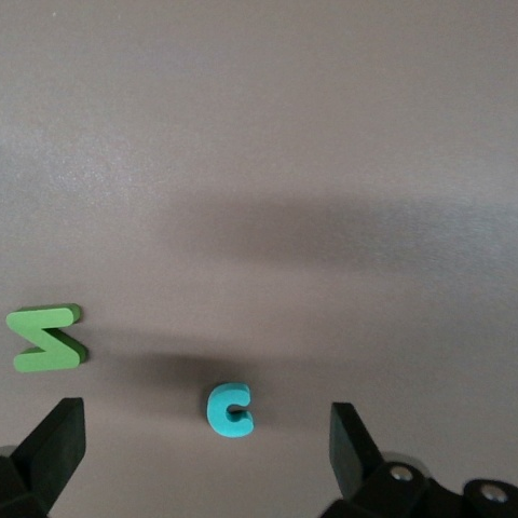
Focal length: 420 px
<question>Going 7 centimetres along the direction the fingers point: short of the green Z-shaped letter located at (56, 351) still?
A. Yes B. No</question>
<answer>B</answer>
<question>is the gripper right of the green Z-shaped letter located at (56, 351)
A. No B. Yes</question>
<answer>B</answer>
